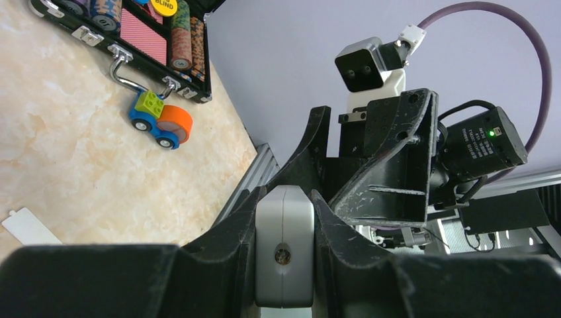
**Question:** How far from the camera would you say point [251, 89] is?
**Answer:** 77 cm

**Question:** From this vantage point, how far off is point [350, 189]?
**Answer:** 18 cm

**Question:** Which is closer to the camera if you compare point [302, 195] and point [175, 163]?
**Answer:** Point [302, 195]

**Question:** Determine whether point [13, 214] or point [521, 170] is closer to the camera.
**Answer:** Point [13, 214]

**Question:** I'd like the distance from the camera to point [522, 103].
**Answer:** 65 cm

